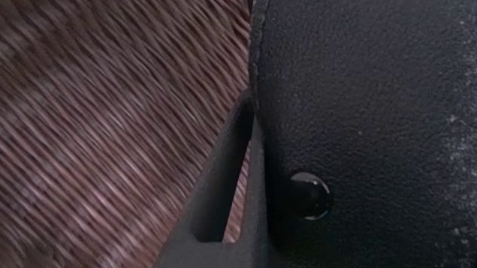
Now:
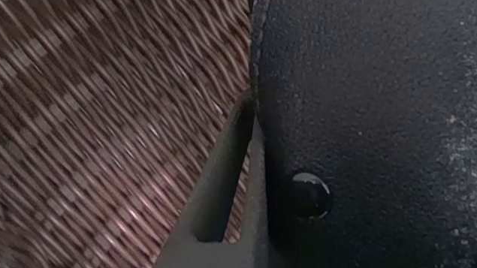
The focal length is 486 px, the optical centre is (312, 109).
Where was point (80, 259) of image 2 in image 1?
[54, 242]
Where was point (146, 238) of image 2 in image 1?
[115, 222]
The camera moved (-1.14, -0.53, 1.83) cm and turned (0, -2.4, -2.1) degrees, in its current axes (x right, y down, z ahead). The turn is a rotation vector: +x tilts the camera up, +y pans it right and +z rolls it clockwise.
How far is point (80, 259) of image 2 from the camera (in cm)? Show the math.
Match in image 1: (54, 242)
Lens distortion: small
Without the rotation = (54, 242) rotated by (0, 2.4, 2.1) degrees = (75, 230)
Disparity in y = 230 - 259 = -29 px
Pixels from centre = 230 - 109 = 121 px
Depth = (focal length * move down - pixels from centre * move ahead) / disparity = (486 * (-0.53) - 121 * 1.83) / (-29) = (-257.58 - 221.43) / (-29) = -479.01 / (-29) = 16.5 cm
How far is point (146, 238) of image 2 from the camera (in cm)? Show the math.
Match in image 1: (115, 222)
Lens distortion: small
Without the rotation = (115, 222) rotated by (0, 2.4, 2.1) degrees = (134, 213)
Disparity in y = 213 - 238 = -25 px
Pixels from centre = 213 - 109 = 104 px
Depth = (focal length * move down - pixels from centre * move ahead) / disparity = (486 * (-0.53) - 104 * 1.83) / (-25) = (-257.58 - 190.32) / (-25) = -447.9 / (-25) = 17.9 cm
